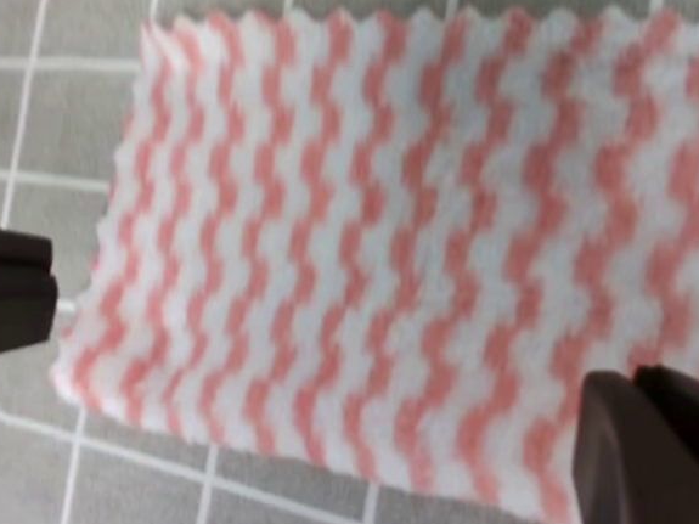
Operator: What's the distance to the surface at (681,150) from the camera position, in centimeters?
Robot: Estimated at 16.2 centimeters.
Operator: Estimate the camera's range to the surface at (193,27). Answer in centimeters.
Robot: Approximately 21.9 centimeters.
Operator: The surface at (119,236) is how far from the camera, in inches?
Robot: Maybe 8.7 inches.
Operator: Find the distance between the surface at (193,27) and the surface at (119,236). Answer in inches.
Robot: Looks like 2.6 inches.
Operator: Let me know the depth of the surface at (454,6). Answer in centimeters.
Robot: The surface at (454,6) sits about 18.7 centimeters away.
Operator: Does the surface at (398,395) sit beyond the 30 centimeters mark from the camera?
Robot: no
